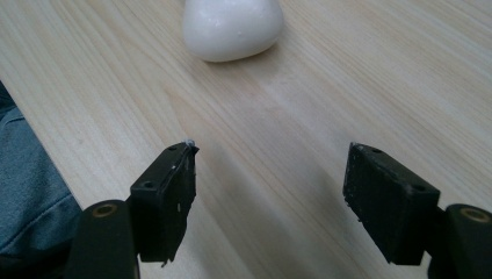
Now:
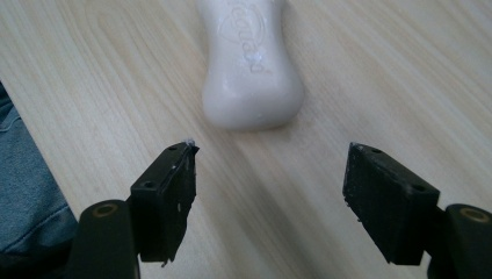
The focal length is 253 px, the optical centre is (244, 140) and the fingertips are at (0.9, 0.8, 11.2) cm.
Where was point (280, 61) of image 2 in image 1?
out of view
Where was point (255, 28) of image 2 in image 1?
out of view
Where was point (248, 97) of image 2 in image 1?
[225, 15]
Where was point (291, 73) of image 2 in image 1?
out of view
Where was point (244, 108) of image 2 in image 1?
[222, 28]
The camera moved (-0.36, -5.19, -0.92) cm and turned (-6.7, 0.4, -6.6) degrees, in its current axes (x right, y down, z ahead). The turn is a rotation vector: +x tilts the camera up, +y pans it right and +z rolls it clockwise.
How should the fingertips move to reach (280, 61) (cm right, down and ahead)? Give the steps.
In image 1: out of view, so can't triangulate
Depth: about 12.0 cm
Right of the camera = (x - centre x) * depth / focal length = (280 - 244) * 12.0 / 253 = 1.7 cm
Down from the camera = (y - centre y) * depth / focal length = (61 - 140) * 12.0 / 253 = -3.7 cm
Offset = (right, down, depth) - fingertips = (1.7, -3.7, 12.0) - (0.9, 0.8, 11.2) = (0.8, -4.5, 0.8) cm
Is that point where the fingertips would close? no
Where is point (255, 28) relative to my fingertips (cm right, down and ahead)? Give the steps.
In image 1: out of view, so can't triangulate
Depth: about 12.3 cm
Right of the camera = (x - centre x) * depth / focal length = (255 - 244) * 12.3 / 253 = 0.5 cm
Down from the camera = (y - centre y) * depth / focal length = (28 - 140) * 12.3 / 253 = -5.4 cm
Offset = (right, down, depth) - fingertips = (0.5, -5.4, 12.3) - (0.9, 0.8, 11.2) = (-0.4, -6.2, 1.1) cm
Is that point where the fingertips would close? no
